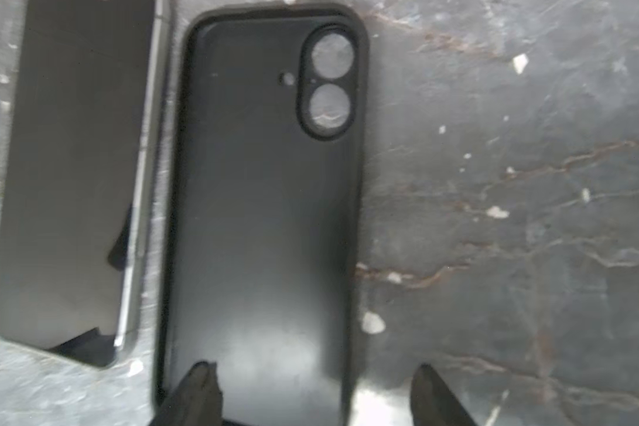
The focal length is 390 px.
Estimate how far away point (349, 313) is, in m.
0.138
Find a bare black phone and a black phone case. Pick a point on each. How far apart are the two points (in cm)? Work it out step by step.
Bare black phone: at (70, 255), depth ≈ 16.5 cm
Black phone case: at (262, 231), depth ≈ 14.7 cm
Gap across the image ≈ 8.4 cm
Depth gap = 16.5 − 14.7 = 1.8 cm
Total distance = √(gap across the image² + depth gap²) = √(8.4² + 1.8²) = 8.6 cm
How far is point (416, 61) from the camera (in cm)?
13.9
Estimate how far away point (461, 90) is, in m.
0.135
